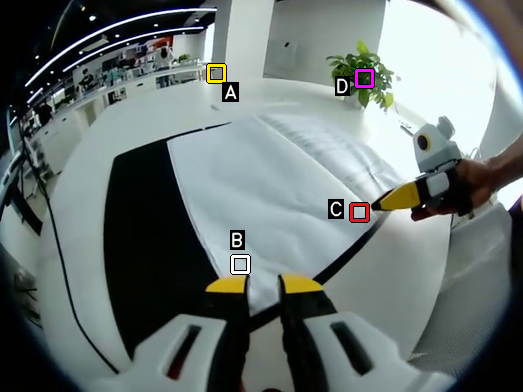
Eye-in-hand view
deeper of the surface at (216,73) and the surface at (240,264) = surface at (216,73)
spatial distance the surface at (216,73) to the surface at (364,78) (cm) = 260.3
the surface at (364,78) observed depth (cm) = 56.7
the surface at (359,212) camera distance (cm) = 18.5
